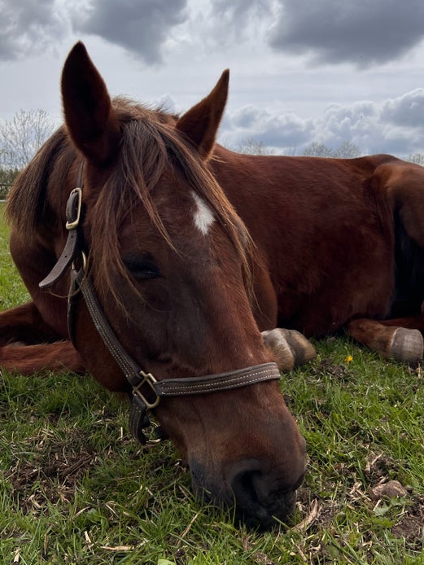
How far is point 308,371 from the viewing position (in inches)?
146

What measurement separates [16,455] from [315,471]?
1476mm

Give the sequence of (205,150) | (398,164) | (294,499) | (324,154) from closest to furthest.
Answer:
(294,499) < (205,150) < (398,164) < (324,154)

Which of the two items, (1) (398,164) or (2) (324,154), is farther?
(2) (324,154)

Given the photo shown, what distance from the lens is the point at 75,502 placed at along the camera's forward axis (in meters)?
2.29

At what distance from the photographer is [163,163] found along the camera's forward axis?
7.73 feet

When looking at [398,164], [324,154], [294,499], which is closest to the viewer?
[294,499]

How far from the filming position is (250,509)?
2013 mm

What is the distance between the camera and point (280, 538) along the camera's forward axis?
2.00 metres

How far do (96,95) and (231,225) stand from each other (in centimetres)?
86

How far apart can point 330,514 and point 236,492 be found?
1.52 ft

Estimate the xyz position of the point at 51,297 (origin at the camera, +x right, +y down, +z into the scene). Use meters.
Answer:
(-1.06, 0.10, 3.50)

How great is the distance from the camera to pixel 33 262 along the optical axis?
3.48 meters

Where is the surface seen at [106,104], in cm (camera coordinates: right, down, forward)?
(-49, -83, 240)

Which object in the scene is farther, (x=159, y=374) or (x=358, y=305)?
(x=358, y=305)

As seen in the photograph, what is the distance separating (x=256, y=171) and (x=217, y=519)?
9.89 ft

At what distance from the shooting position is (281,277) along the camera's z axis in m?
4.15

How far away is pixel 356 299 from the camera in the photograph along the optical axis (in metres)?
4.50

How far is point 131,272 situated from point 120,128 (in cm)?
78

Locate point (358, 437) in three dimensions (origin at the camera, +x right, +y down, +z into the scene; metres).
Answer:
(0.79, 0.83, 2.81)

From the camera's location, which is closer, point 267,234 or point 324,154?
point 267,234

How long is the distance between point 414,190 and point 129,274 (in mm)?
3323

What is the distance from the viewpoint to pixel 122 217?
7.38ft
